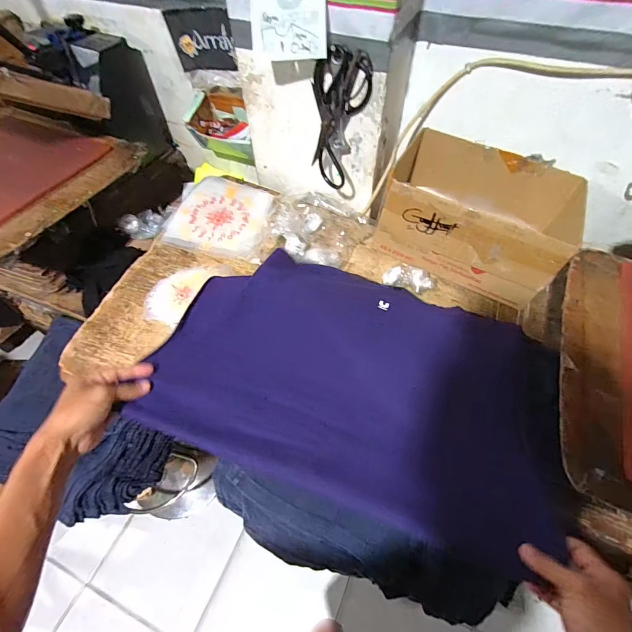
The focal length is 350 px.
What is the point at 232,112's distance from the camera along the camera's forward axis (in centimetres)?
97.1

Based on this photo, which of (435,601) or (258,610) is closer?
(435,601)

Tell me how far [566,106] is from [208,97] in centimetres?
85.6

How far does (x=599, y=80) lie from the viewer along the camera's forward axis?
62.8 cm

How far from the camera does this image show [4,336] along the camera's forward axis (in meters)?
1.715

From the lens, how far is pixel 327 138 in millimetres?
690

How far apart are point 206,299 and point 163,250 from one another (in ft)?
0.813

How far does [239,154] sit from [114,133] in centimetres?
33.0

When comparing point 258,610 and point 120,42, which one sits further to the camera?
point 258,610

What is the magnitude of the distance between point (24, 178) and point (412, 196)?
112.0cm

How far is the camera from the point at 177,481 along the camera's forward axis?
1363 mm

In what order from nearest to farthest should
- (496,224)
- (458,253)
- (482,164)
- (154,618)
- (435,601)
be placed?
1. (435,601)
2. (496,224)
3. (458,253)
4. (482,164)
5. (154,618)

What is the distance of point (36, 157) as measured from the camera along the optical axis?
3.511ft

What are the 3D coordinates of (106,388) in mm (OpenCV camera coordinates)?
(-257, 89, 436)

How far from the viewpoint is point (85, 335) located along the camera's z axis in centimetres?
65.3

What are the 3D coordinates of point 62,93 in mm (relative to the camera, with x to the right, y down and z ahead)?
(-537, -470, 766)

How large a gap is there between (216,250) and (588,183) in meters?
0.815

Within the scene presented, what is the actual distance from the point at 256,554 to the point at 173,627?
0.322 m

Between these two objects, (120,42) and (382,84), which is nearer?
(382,84)

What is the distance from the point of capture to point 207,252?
0.781 metres

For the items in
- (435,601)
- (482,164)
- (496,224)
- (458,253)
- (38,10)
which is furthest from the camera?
(38,10)

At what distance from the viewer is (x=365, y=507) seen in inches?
18.92

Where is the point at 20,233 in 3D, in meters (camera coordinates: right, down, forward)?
(-0.593, -0.165, 0.723)
